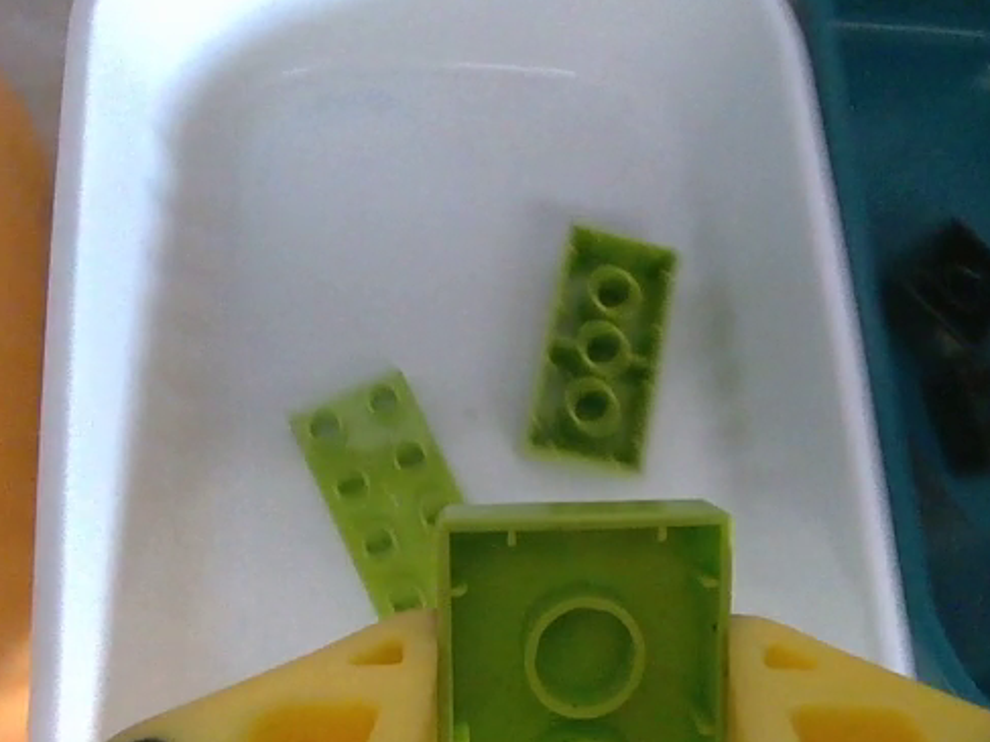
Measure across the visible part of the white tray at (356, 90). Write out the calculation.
Actual size ~ 16.5 cm
Edge pixels: (50, 345), (839, 233)
Size in pixels = sqrt((839 - 50)**2 + (345 - 233)**2) = 797 px
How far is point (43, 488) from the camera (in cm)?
14.1
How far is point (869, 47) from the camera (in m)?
0.275
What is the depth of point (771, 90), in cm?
19.9
